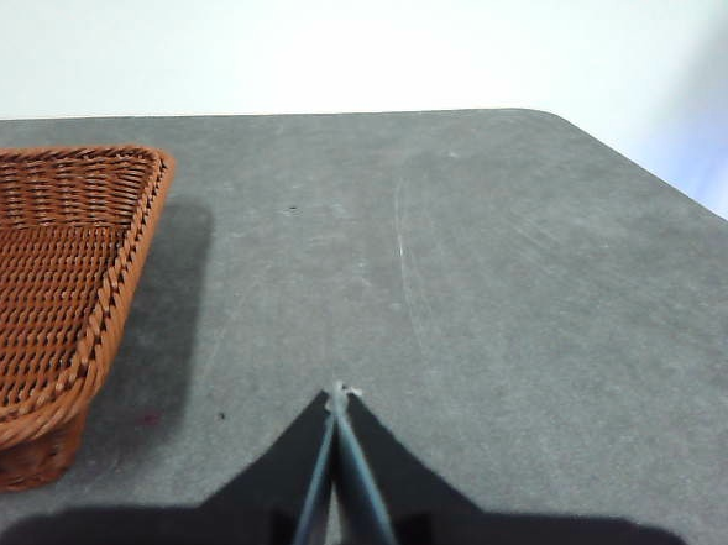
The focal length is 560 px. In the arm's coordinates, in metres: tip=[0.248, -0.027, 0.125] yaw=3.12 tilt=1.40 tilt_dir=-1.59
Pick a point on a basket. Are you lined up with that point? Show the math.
Basket: at (24, 284)
Going straight down, the gripper lands: below the image
Error right in the image: about -0.200 m
Error up in the image: about 0.207 m
Image right, in the arm's axes = (cos(yaw), sin(yaw)) = (cos(3.12), sin(3.12)) = (-1.000, 0.022)
Image up, in the arm's axes = (-sin(yaw), cos(yaw)) = (-0.022, -1.000)
Move = error right * image right + error up * image up = -0.200 * (-1.000, 0.022) + 0.207 * (-0.022, -1.000) = (0.195, -0.211) m
New position = tip + move = (0.248, -0.027) + (0.195, -0.211) = (0.443, -0.238) m
Length of the move = sqrt(0.195^2 + (-0.211)^2) = 0.287 m
Lined up (within 0.02 m)? 0.287 >= 0.02, so no
